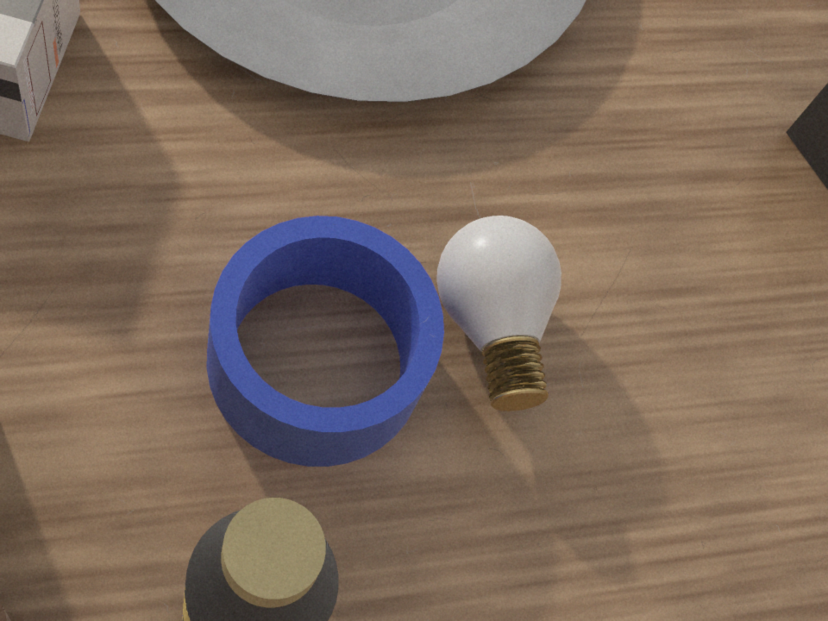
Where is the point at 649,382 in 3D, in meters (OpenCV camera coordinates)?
(0.110, 0.033, 0.592)

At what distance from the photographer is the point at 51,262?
56.3cm

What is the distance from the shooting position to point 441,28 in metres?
0.642

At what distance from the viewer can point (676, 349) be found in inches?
23.67

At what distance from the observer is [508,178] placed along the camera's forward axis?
2.042 ft

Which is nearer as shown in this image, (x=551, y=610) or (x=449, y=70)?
(x=551, y=610)

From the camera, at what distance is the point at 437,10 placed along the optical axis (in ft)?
2.133

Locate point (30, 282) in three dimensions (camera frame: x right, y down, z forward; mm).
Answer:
(-168, -12, 557)

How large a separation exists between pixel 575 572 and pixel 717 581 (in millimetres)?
64

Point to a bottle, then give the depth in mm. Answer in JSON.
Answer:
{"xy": [262, 567], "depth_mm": 369}

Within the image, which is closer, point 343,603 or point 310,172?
point 343,603

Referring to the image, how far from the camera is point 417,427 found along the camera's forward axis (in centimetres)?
56.3

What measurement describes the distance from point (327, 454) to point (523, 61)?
8.87 inches

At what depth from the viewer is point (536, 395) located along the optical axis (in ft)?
1.772

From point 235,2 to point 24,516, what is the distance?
0.266 m

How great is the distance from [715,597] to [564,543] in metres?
0.070

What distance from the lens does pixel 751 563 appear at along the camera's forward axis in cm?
56.5
